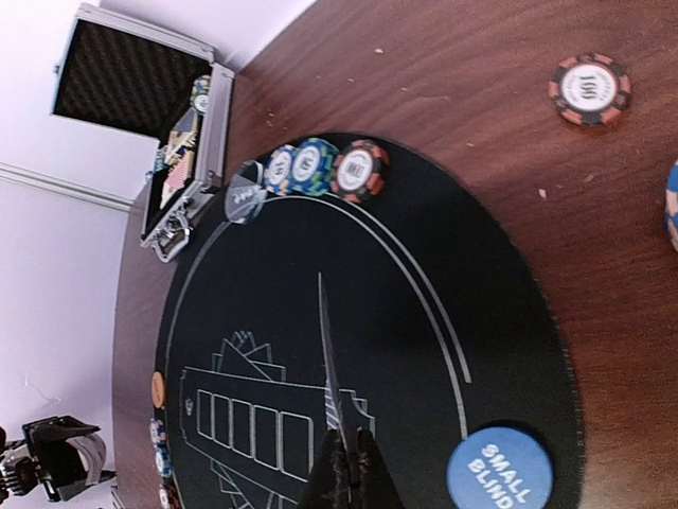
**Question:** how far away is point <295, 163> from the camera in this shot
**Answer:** ~25.7 cm.

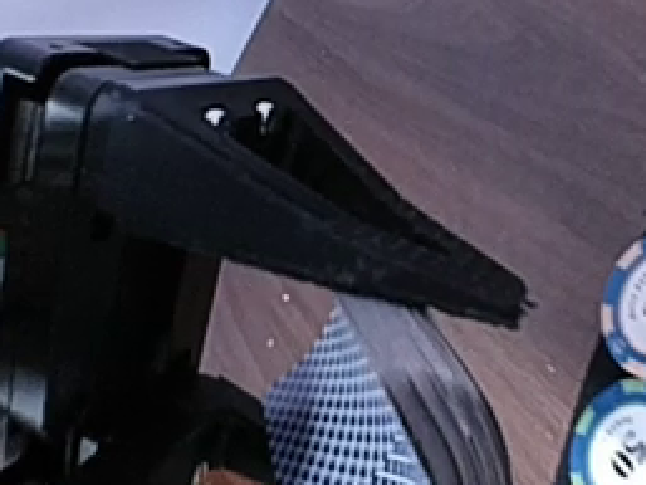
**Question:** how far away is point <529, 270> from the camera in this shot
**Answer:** ~26.8 cm.

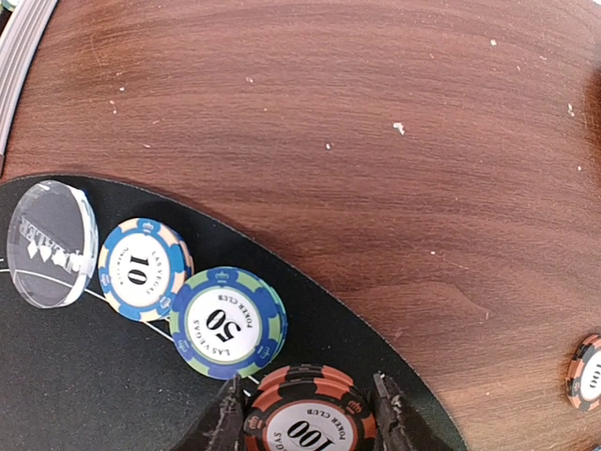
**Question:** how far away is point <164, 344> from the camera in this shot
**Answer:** ~11.5 cm.

